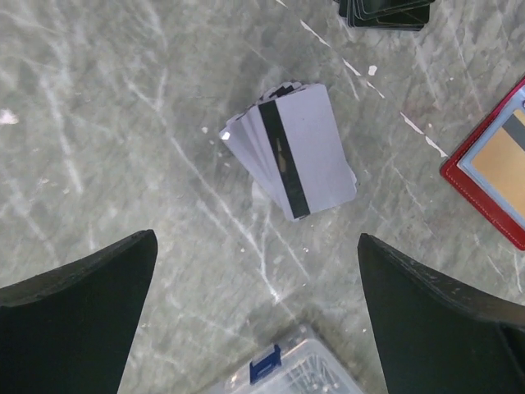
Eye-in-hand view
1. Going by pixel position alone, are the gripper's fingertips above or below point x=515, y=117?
below
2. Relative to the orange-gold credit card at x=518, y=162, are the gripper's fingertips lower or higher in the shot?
lower
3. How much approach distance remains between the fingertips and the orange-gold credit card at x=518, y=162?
11.1 cm
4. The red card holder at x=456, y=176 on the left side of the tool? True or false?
false
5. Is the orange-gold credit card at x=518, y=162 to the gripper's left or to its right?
right
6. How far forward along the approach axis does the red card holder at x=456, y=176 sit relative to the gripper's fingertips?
10.5 cm
